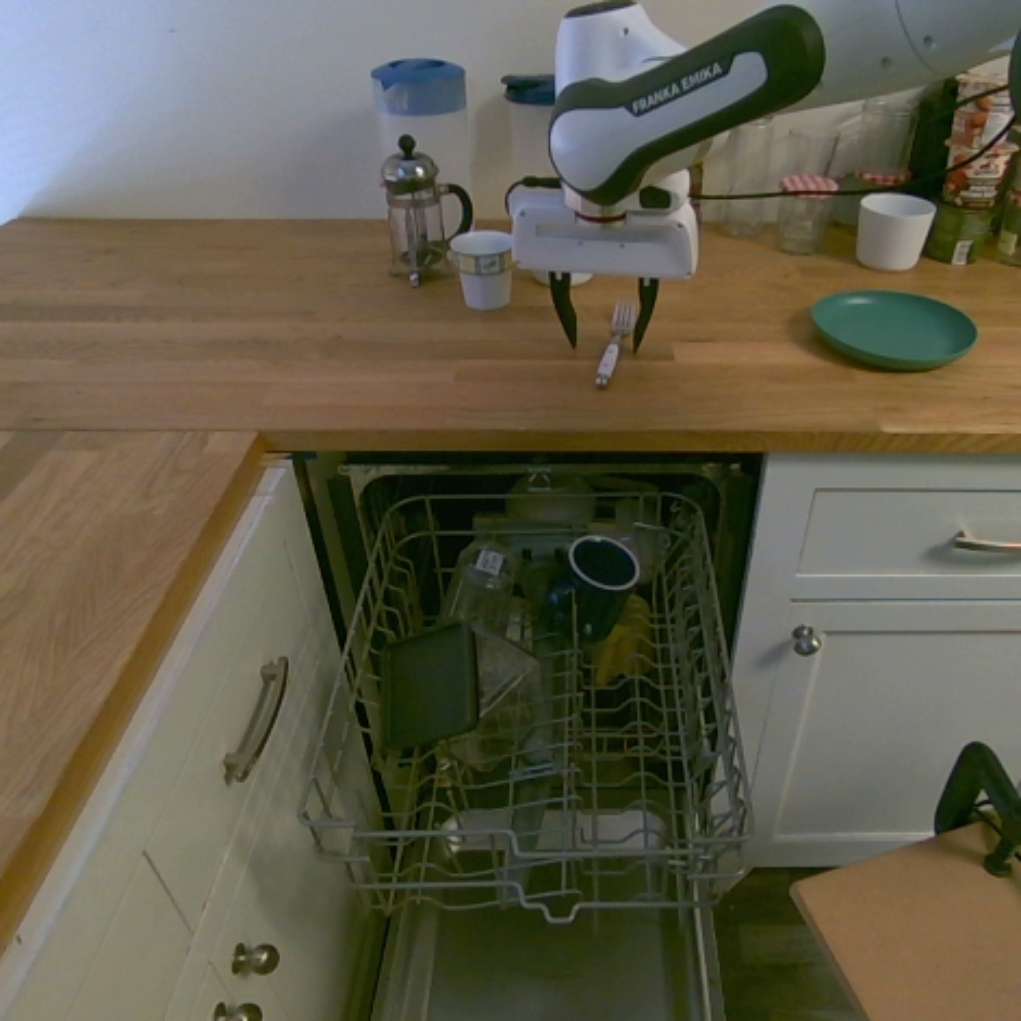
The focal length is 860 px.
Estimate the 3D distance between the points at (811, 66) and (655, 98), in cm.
12.0
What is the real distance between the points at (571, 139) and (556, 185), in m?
0.188
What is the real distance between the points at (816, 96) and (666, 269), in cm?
31.6
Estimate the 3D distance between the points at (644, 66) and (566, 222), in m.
0.199
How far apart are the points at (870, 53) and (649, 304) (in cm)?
39.9
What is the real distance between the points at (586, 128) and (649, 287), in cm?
25.9
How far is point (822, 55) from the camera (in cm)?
57.6
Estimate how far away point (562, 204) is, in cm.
88.8
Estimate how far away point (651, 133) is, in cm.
66.5
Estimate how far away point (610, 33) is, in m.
0.752
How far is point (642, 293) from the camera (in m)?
0.939
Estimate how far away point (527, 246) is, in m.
0.927
